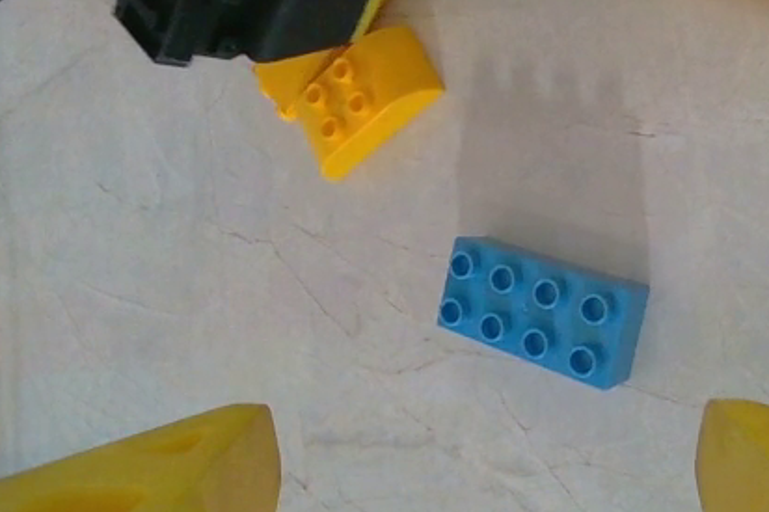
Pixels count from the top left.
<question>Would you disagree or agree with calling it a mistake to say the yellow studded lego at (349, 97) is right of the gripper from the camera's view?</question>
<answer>Agree.</answer>
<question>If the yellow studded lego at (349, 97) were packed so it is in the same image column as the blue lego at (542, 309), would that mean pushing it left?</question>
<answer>No.</answer>
